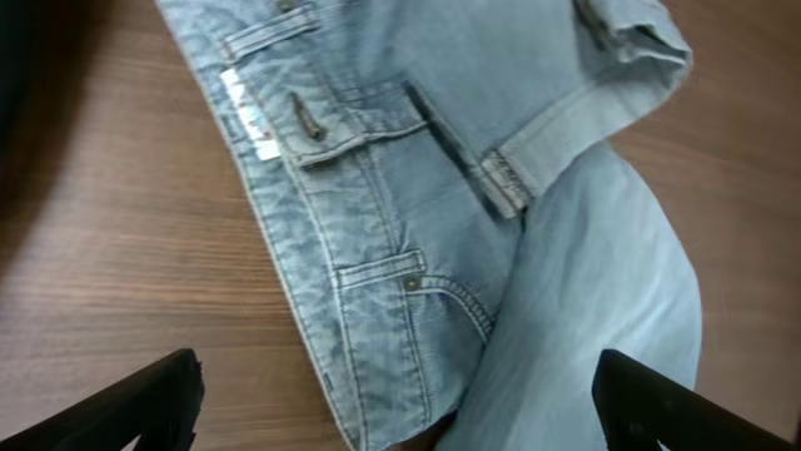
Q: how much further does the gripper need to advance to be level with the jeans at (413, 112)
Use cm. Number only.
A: 18.4
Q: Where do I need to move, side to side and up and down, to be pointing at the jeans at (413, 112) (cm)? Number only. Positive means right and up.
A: (+0.7, +2.6)
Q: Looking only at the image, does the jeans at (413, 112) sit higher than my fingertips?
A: yes
